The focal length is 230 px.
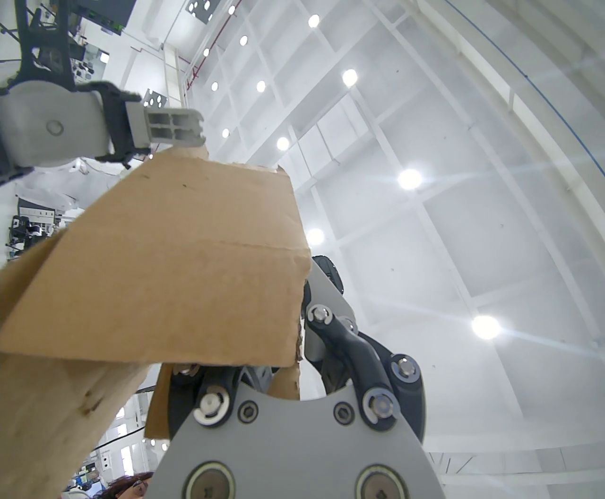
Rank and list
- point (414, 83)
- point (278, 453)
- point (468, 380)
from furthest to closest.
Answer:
1. point (414, 83)
2. point (468, 380)
3. point (278, 453)

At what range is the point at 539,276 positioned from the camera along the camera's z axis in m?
2.785

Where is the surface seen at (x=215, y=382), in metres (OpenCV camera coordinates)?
(-0.023, 0.038, 0.066)

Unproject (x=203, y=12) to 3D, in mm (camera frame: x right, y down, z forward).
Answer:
(-2757, -7352, 6268)

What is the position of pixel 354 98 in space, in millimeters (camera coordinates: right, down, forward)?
(1222, -3152, 4444)

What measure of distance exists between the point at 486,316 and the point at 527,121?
2.748 metres

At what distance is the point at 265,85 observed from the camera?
19.108ft

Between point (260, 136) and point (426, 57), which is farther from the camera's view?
point (260, 136)

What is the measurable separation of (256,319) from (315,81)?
19.961ft

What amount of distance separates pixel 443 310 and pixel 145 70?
968.6 centimetres

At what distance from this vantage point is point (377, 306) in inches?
161.73

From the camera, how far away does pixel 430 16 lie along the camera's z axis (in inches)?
132.05

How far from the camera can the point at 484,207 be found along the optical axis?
10.671ft

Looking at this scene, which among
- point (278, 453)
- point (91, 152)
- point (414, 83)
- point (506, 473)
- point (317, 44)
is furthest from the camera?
point (317, 44)

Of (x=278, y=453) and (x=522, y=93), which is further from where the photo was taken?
(x=522, y=93)

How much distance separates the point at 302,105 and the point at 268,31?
274.5cm

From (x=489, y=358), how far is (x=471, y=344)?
0.916 feet

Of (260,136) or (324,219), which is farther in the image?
(260,136)

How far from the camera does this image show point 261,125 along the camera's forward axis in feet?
19.672

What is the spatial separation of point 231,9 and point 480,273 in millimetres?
9570

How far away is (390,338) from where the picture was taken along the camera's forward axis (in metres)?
3.976

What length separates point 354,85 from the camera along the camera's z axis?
4.489 meters

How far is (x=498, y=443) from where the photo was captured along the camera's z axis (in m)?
2.827
